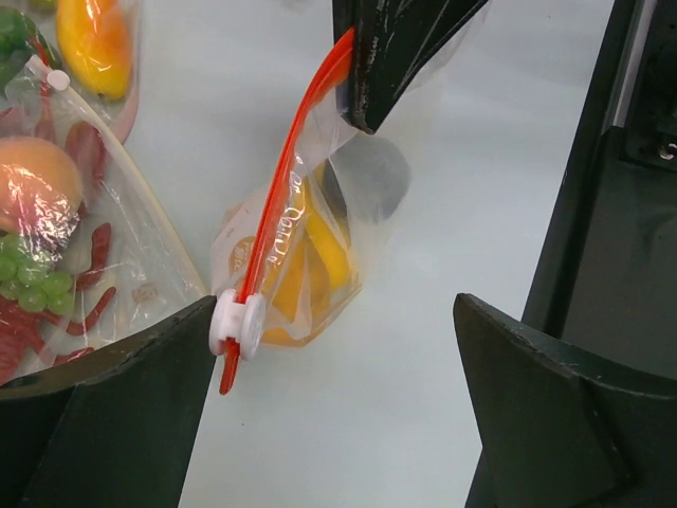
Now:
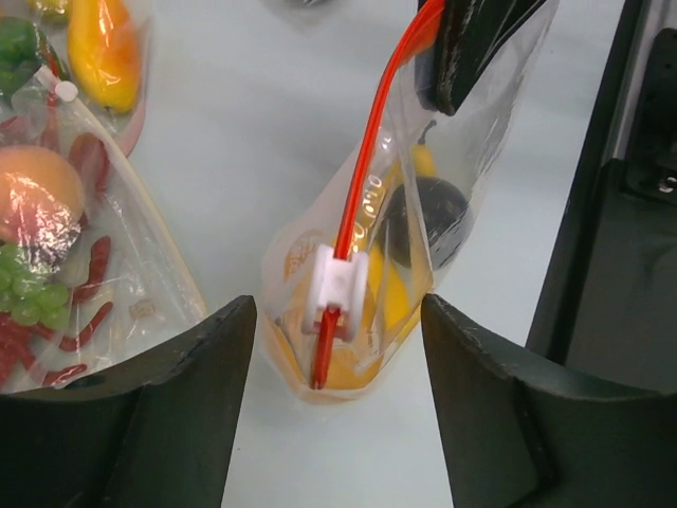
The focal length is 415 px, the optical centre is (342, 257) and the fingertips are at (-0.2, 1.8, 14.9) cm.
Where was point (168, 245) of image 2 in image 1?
[166, 230]
